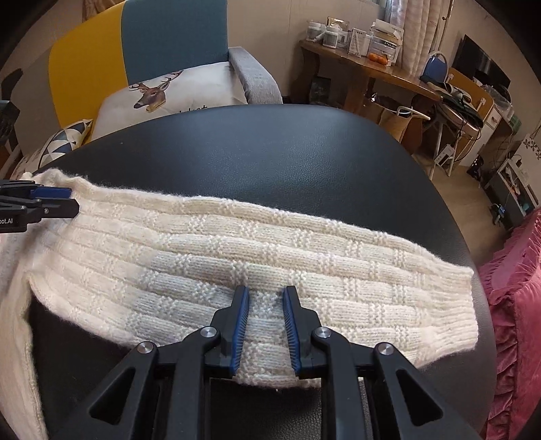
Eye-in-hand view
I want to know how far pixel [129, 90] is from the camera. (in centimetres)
About 45.3cm from the camera.
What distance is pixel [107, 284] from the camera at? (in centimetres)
It's roughly 11.6cm from the lens.
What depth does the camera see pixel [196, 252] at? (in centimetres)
Maybe 13.4cm.
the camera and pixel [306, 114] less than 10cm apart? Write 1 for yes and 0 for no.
0
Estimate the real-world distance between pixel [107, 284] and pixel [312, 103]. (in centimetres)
Close to 112.7cm.
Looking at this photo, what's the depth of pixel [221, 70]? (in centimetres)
51.8cm from the camera.
